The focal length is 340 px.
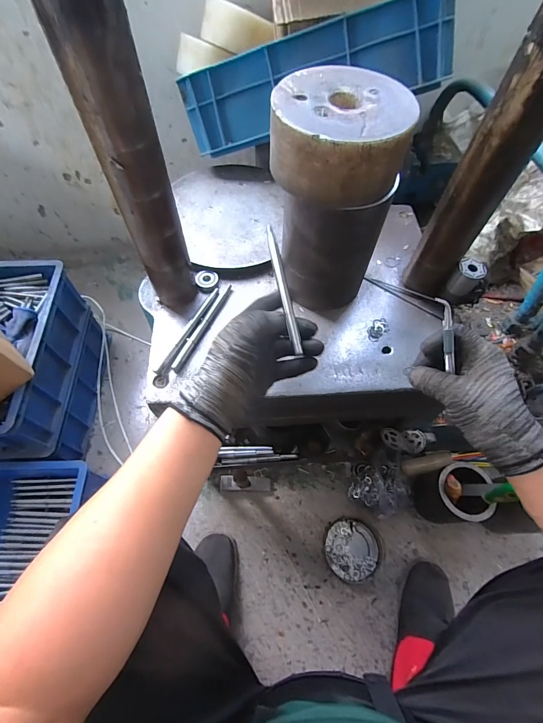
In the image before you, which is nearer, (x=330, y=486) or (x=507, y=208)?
(x=507, y=208)

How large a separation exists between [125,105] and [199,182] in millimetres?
359

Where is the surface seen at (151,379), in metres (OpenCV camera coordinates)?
(-0.165, 0.024, 0.474)

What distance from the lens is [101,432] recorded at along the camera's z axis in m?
0.893

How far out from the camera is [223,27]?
2.013ft

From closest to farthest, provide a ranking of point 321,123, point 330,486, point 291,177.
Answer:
1. point 321,123
2. point 291,177
3. point 330,486

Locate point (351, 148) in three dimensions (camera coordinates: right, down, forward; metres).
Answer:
(0.074, -0.197, 0.317)

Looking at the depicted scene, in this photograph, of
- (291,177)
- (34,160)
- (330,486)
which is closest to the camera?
(291,177)

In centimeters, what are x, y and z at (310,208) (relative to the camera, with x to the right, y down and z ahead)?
(4.4, -17.1, 38.4)

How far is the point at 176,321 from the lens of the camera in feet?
1.732

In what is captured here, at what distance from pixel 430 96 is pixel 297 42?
12.63 inches

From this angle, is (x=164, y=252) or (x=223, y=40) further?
(x=223, y=40)

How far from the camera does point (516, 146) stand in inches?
13.73

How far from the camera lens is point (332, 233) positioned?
409 millimetres

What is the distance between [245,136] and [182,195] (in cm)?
15.0

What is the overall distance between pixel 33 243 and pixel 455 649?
141.4 centimetres

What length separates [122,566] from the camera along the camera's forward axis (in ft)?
0.871

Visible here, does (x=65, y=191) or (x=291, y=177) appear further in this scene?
(x=65, y=191)

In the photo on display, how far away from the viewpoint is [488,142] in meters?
0.357

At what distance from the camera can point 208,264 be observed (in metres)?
0.543

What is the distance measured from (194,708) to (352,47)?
2.841 ft

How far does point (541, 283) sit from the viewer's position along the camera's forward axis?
0.535 m

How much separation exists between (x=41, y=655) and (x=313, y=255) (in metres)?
0.444
